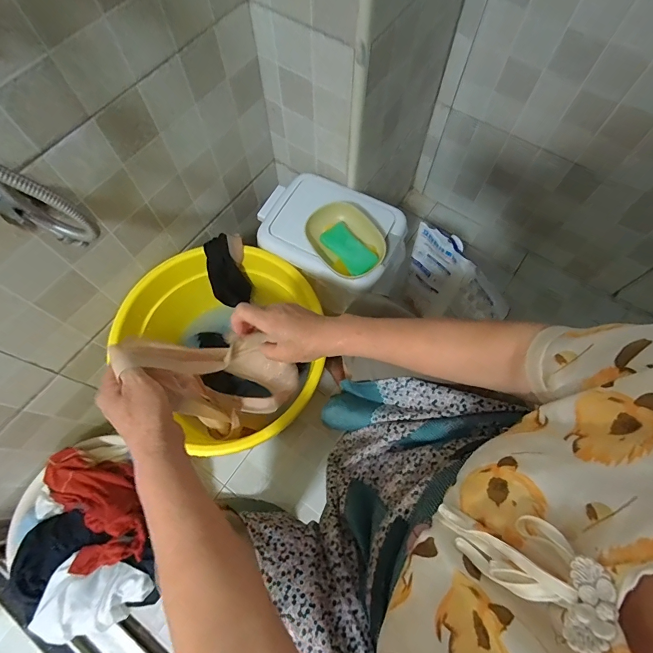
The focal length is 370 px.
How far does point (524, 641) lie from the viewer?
0.671ft

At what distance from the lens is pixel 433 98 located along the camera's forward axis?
0.879m

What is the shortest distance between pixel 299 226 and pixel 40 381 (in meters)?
0.520

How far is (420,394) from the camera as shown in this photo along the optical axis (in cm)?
48.6

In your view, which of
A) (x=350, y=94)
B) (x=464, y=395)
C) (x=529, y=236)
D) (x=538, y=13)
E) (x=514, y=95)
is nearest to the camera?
(x=464, y=395)

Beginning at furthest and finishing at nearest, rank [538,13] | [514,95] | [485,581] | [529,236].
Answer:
[529,236] > [514,95] > [538,13] > [485,581]

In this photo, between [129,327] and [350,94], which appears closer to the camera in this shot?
[350,94]

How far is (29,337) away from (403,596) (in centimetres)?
61.5

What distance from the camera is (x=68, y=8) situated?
38.8cm

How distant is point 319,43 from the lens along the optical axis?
21.30 inches

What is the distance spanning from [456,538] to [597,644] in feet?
0.354

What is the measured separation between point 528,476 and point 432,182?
98.7cm

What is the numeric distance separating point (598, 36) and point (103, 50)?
763mm

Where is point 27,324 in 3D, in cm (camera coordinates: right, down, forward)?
(-44.3, -0.3, 55.2)

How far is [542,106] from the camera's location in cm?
71.5

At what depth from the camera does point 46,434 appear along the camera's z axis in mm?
709

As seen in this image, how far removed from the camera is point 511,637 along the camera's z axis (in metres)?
0.208

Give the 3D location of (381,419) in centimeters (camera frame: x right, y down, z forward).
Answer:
(7.3, 12.3, 49.5)

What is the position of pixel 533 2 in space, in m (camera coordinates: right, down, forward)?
(0.358, -0.560, 0.645)

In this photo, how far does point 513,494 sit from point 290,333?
0.276 metres

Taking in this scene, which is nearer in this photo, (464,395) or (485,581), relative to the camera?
(485,581)

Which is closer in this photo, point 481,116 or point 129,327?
point 129,327

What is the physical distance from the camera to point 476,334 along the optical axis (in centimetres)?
40.0
